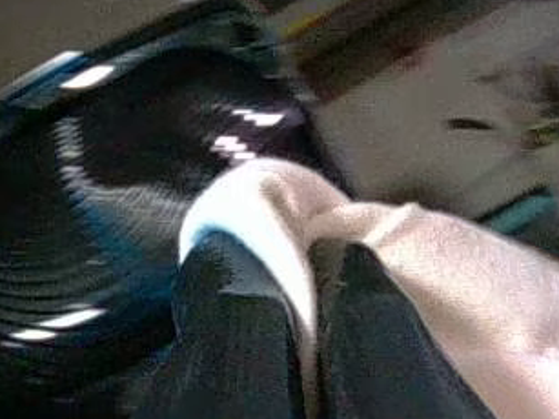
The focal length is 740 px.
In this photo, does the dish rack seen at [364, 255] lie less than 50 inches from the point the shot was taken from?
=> This image doesn't seem to have a dish rack in it.
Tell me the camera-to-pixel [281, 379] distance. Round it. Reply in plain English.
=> Along the camera's viewing axis, pixel [281, 379] is 3 inches out.
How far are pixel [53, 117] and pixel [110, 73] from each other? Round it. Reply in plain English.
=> The 3D distance between pixel [53, 117] and pixel [110, 73] comes to 3 inches.
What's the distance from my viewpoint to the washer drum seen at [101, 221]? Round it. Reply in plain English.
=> In camera coordinates, the washer drum seen at [101, 221] has a depth of 30 inches.
